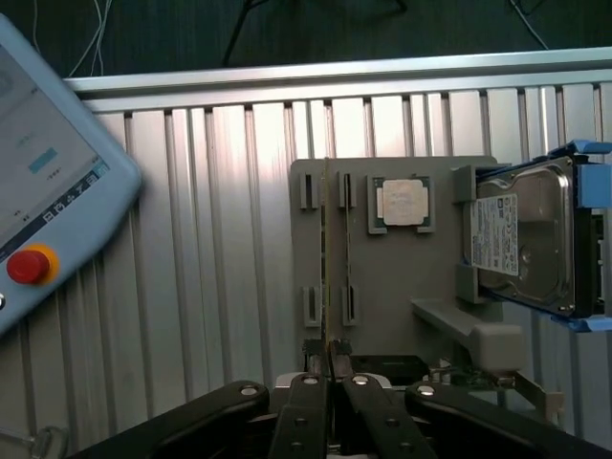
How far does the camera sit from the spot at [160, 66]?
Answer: Maybe 120.2 cm.
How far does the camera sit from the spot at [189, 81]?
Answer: Maybe 37.2 cm.
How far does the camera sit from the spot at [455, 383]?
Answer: Maybe 30.4 cm.
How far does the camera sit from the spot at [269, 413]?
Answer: Maybe 9.9 cm.
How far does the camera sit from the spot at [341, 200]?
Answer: Maybe 34.7 cm.
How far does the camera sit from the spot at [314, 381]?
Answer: Maybe 10.9 cm.
